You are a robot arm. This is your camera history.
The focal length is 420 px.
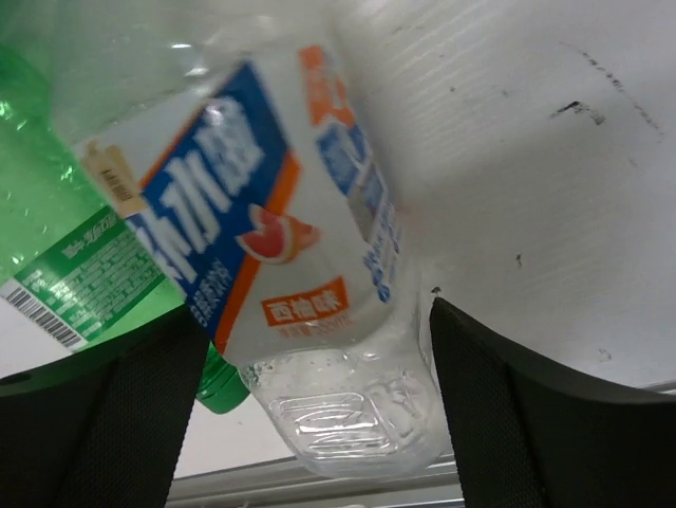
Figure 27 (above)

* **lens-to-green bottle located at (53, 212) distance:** 13cm
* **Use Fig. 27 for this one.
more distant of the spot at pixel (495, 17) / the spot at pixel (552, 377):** The spot at pixel (495, 17)
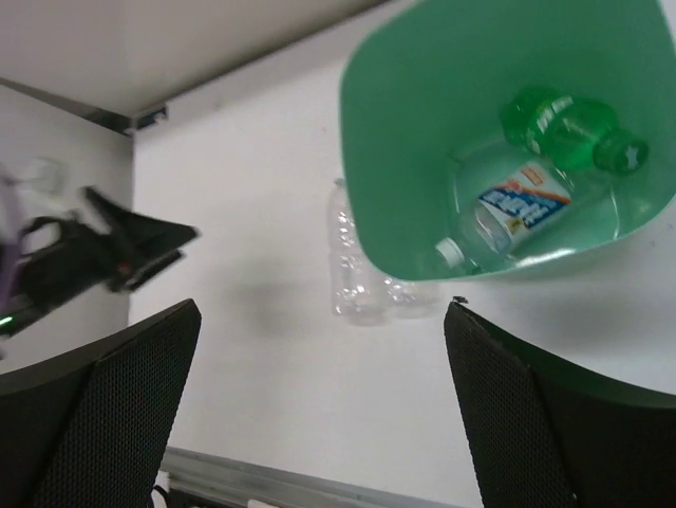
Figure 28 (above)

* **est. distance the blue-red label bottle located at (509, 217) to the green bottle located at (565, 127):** 9cm
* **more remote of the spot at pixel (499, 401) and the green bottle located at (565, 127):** The green bottle located at (565, 127)
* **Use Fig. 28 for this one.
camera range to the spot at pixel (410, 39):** 33cm
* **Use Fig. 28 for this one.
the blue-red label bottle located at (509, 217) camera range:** 40cm
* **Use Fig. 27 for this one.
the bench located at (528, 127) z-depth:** 13cm
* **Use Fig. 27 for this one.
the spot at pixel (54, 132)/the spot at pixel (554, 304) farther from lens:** The spot at pixel (554, 304)
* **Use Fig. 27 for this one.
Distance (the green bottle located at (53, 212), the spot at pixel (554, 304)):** 18cm
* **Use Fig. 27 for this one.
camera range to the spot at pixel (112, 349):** 10cm
